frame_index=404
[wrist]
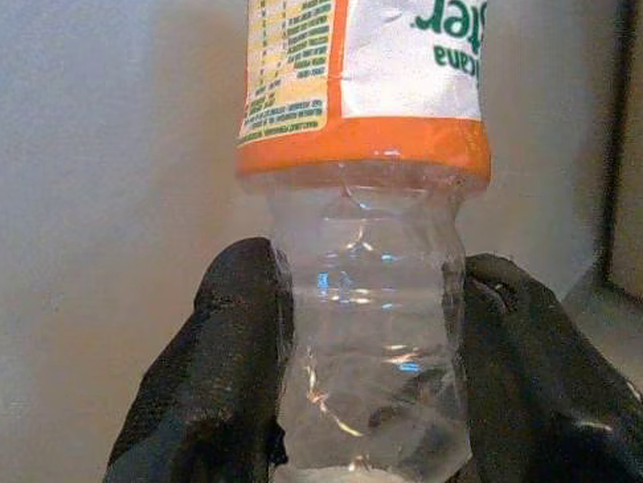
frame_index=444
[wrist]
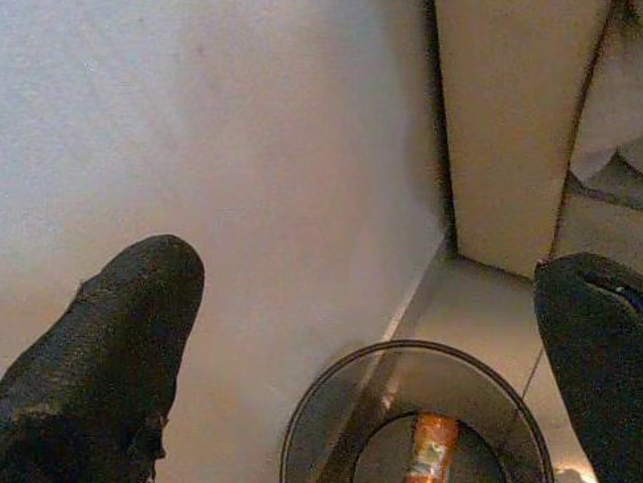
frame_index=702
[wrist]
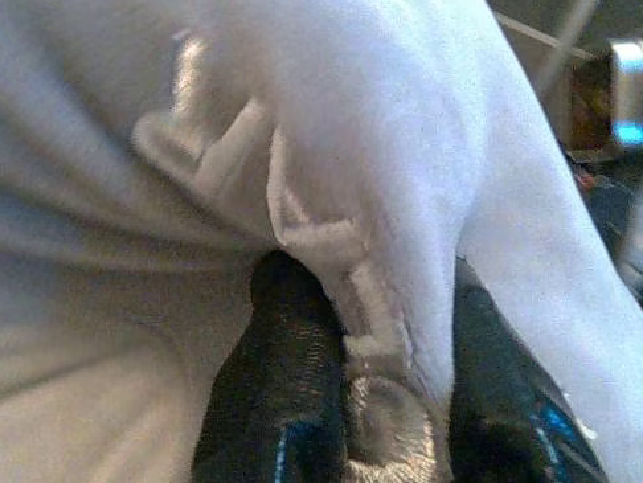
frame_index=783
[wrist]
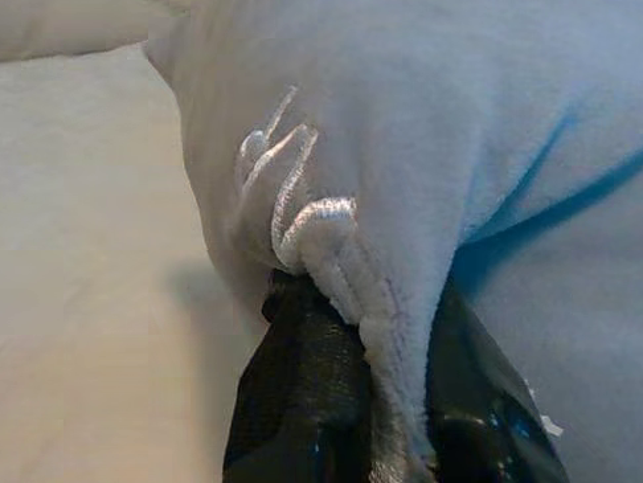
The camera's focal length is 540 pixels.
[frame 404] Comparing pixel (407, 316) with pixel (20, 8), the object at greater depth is pixel (20, 8).
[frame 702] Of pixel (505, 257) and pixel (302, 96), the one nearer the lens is pixel (302, 96).
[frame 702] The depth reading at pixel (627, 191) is nineteen centimetres.
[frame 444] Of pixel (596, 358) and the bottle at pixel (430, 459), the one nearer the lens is pixel (596, 358).
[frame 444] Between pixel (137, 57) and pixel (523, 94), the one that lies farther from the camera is pixel (523, 94).
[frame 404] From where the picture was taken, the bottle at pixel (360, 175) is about eight centimetres away.
